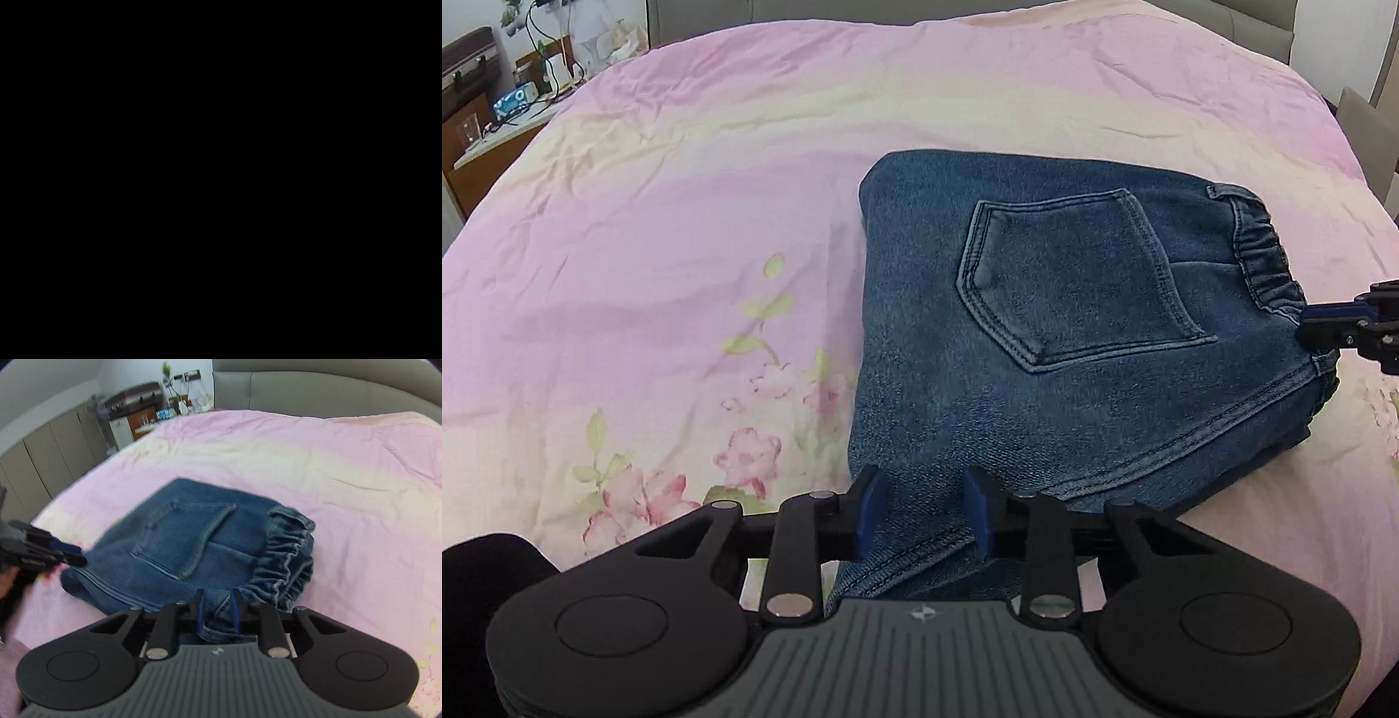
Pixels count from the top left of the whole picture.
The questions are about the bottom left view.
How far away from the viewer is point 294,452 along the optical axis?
44.8 centimetres

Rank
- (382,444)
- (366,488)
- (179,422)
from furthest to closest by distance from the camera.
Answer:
(179,422)
(382,444)
(366,488)

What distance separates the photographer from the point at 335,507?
0.299 meters

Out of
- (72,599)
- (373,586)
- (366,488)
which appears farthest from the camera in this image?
(366,488)

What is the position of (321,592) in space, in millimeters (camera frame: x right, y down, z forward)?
(112, 54, 210)

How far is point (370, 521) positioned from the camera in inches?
10.38

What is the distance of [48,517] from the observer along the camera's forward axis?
442 millimetres

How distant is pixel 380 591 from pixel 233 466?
37.9cm

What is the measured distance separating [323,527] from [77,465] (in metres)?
2.887

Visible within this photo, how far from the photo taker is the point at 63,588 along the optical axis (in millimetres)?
240

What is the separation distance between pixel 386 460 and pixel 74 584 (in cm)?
71.7

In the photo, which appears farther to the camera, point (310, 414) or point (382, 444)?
point (310, 414)

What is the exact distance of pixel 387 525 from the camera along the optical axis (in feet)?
0.823

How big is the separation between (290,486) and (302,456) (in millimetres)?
139

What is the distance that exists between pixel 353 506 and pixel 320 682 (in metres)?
0.334

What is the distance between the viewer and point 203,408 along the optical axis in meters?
1.204

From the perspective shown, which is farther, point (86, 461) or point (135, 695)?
point (86, 461)

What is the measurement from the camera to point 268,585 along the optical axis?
0.155 m

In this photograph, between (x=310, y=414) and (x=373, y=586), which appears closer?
(x=373, y=586)

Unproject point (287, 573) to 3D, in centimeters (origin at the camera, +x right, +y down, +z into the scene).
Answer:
(5.2, 2.3, 15.8)

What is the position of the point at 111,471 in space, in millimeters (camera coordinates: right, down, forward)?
(-346, -227, 551)

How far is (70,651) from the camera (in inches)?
1.84

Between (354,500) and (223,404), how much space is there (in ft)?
3.467
